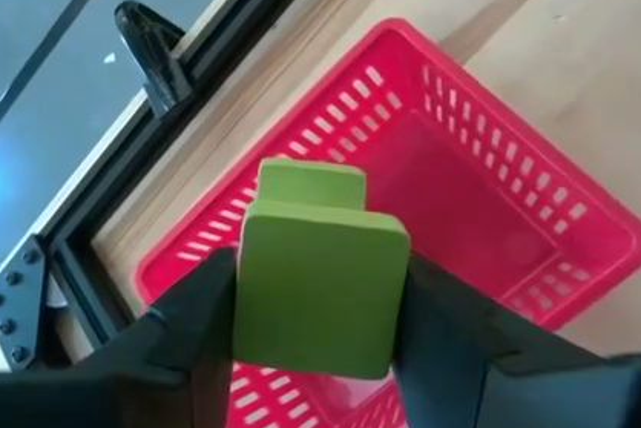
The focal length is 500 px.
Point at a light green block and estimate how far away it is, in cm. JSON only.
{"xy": [322, 290], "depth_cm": 8.7}
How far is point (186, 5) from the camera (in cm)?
149.0
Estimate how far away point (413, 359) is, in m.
0.08
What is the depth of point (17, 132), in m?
1.76
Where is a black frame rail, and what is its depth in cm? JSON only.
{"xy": [239, 31], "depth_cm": 26.8}
